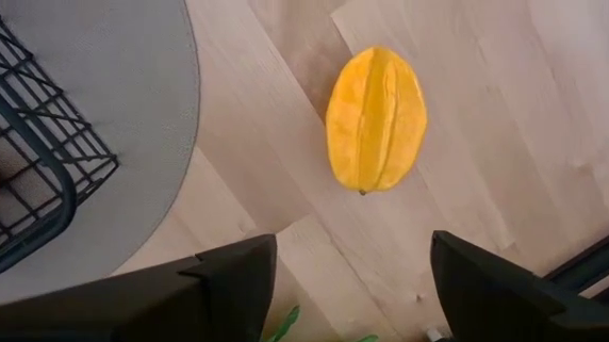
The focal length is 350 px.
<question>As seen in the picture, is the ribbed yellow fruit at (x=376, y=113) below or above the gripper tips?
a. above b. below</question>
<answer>a</answer>
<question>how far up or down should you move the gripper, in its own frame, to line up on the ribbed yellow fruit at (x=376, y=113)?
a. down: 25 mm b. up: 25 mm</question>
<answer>b</answer>
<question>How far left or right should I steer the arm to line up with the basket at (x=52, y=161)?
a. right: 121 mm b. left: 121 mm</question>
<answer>b</answer>
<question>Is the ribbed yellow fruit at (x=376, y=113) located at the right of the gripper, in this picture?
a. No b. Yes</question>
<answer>b</answer>
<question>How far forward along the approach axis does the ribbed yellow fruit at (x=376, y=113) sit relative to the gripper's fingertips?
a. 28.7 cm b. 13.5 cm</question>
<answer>b</answer>
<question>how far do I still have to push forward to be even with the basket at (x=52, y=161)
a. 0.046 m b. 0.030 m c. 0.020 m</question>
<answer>a</answer>
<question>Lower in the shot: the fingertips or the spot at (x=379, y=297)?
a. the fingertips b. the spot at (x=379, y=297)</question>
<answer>b</answer>
